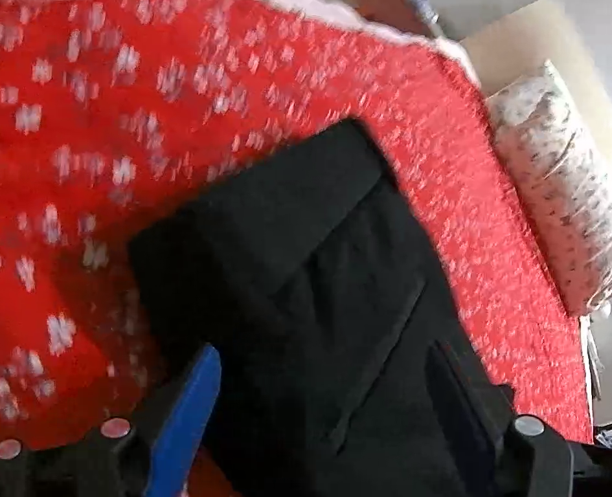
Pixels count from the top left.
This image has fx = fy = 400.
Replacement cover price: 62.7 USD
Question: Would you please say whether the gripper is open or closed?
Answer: Open

Question: The point at (41, 151) is how far from the camera?
Answer: 13 centimetres

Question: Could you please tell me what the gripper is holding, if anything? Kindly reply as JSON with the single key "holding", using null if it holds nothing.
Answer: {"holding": null}

Question: Give the depth of the red flowered bedspread at (2, 165) relative to the camera.
Answer: 12 centimetres

Question: Depth ordering question: the point at (358, 68) in front of the point at (4, 116) relative to the camera?
Answer: no

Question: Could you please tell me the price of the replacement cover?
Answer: 62.7 USD

Question: More than 60 centimetres between the camera and the flowered pillow at (565, 197)?
Answer: yes

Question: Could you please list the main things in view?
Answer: Black garment, red flowered bedspread, flowered pillow, gripper fingers

